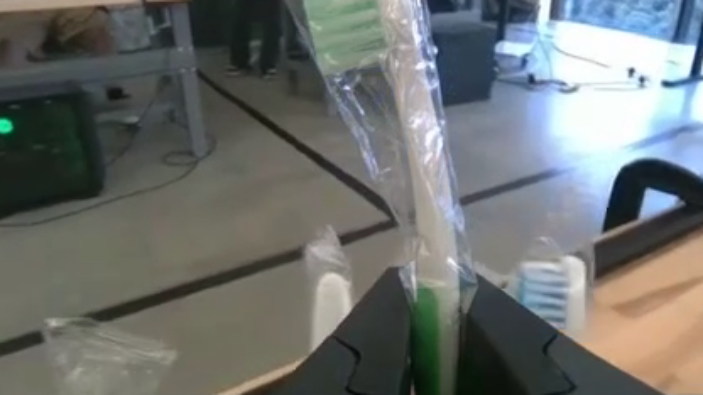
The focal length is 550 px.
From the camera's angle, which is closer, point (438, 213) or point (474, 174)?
point (438, 213)

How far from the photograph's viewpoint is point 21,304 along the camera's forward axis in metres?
1.874

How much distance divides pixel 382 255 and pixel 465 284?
1.987 m

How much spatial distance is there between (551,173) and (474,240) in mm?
780

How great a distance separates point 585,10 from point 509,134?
259.4 centimetres

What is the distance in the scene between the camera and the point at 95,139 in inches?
101.74

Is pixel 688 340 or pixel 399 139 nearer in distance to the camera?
pixel 399 139

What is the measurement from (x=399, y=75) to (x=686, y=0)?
5.103m

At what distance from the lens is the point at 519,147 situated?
293.5 cm

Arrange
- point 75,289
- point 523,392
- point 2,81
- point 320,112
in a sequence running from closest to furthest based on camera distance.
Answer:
1. point 523,392
2. point 75,289
3. point 2,81
4. point 320,112

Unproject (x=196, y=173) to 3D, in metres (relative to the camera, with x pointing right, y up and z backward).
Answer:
(-0.773, 0.124, -2.793)

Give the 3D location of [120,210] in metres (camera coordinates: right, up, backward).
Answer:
(-1.010, -0.055, -2.452)

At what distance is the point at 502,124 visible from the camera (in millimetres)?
3273

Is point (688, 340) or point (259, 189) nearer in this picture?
point (688, 340)

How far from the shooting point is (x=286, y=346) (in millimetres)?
1646

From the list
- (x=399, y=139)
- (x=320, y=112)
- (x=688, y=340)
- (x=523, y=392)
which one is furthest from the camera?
(x=320, y=112)

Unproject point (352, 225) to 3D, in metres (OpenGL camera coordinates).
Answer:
(0.007, -0.115, -2.281)

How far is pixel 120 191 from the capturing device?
103.42 inches

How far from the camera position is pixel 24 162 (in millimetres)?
2417

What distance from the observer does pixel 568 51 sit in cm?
444.0

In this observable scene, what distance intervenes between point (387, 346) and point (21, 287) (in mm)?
2225

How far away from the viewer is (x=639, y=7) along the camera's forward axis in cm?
450.2

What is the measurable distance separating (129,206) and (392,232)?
1.191 metres
